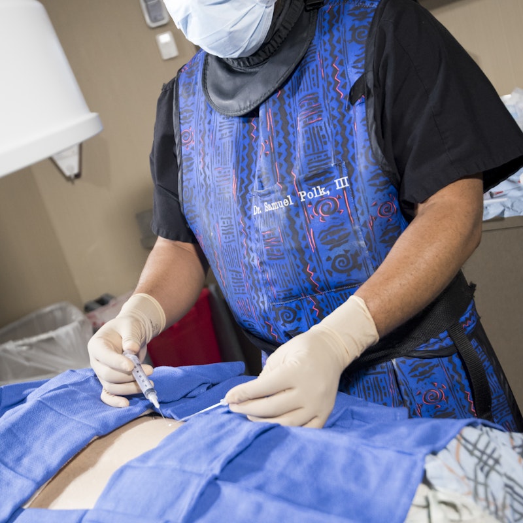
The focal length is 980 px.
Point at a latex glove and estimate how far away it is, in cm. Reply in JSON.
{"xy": [307, 371], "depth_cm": 125.3}
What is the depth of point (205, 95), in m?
1.55
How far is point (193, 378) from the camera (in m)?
1.45
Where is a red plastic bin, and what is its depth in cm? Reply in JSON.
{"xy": [187, 338], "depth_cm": 269.7}
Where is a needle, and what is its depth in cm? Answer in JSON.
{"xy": [205, 410], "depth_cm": 131.0}
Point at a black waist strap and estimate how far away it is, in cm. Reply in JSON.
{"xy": [422, 334], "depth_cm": 142.8}
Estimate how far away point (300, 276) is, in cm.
144.1
